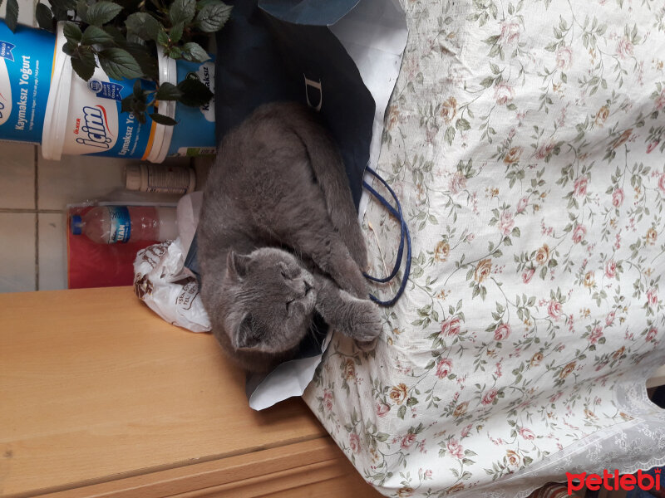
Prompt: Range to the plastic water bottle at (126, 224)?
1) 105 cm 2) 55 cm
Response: 1)

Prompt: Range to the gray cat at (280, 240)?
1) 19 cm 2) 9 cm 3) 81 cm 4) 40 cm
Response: 3)

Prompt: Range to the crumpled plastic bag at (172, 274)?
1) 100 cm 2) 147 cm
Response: 1)

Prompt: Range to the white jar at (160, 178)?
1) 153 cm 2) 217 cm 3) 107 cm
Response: 3)

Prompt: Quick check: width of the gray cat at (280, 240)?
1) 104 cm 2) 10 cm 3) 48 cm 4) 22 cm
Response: 4)

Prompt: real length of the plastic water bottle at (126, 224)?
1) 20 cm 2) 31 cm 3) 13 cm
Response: 1)

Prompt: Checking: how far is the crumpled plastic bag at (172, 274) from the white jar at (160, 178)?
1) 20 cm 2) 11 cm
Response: 1)

